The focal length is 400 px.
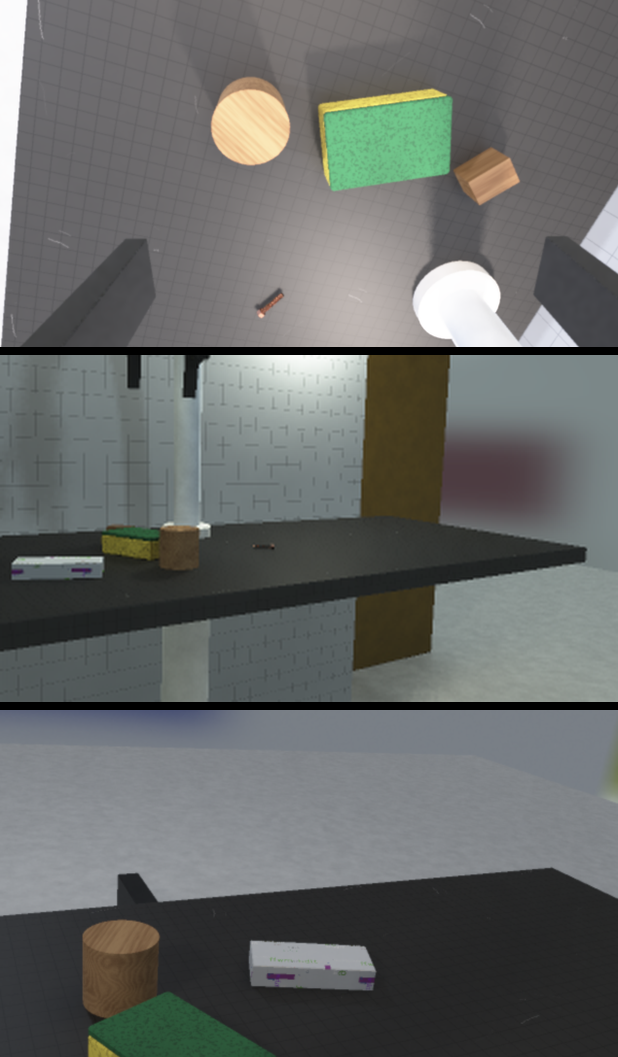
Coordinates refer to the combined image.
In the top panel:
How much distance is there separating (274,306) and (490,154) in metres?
0.262

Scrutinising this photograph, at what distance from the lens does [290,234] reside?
384mm

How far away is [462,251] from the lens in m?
0.418

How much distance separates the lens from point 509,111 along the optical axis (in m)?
0.364

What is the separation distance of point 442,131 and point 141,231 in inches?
10.97

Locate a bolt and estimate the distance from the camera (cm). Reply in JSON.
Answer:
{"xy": [270, 304], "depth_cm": 40.5}

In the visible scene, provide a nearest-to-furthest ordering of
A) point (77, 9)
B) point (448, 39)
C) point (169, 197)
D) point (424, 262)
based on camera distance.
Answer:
point (77, 9) < point (448, 39) < point (169, 197) < point (424, 262)

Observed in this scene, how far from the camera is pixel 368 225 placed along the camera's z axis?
0.391 metres

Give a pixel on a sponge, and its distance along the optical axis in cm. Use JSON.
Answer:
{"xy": [386, 138], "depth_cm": 32.1}

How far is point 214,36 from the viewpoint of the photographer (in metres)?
0.307

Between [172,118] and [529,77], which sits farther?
[529,77]

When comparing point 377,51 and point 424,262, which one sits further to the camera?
point 424,262

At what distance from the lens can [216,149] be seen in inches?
13.47

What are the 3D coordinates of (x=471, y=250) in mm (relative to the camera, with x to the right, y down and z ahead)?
(171, 81, 419)

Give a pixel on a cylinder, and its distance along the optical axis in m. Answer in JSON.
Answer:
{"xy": [250, 122], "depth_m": 0.281}

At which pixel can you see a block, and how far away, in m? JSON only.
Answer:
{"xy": [487, 175], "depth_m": 0.352}

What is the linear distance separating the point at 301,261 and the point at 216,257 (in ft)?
0.272

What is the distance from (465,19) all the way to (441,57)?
3.4 cm

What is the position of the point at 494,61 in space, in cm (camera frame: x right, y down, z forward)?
(16.1, -9.7, 34.4)

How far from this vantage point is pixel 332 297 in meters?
0.419

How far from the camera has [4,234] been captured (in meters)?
1.111
